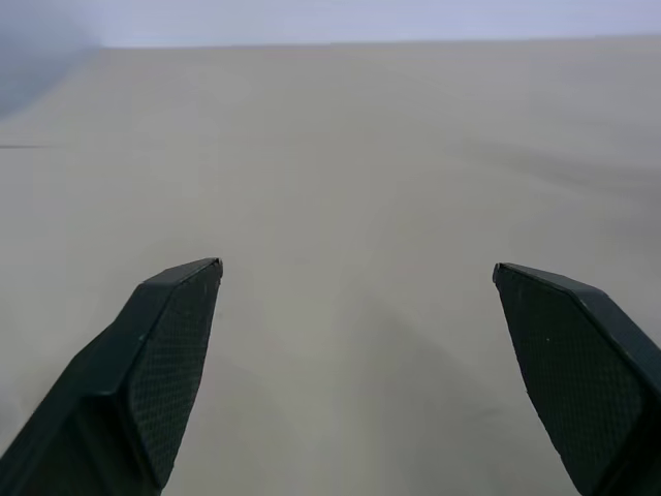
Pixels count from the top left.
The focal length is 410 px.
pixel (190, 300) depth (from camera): 80 millimetres
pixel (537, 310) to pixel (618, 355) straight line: 22 millimetres
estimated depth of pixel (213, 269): 96 millimetres
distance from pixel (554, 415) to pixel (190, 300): 73 millimetres
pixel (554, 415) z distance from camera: 76 millimetres
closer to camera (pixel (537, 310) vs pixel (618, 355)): Pixel (618, 355)
